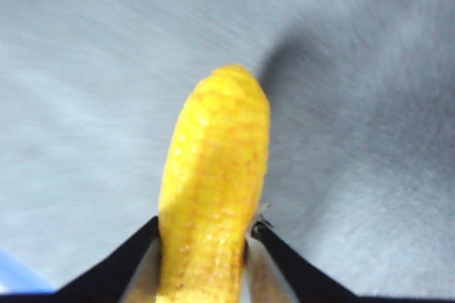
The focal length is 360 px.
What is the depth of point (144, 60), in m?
0.174
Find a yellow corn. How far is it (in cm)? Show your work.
Location: (215, 169)
Endpoints: (160, 200), (251, 218)
Apparent size = sqrt((251 - 160)^2 + (218 - 200)^2) = 93 px
Actual size ≈ 2.9 cm
Distance = focal length * actual size / apparent size = 360 * 2.9 / 93 = 11.2 cm
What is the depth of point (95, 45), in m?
0.178
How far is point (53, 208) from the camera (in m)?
0.213
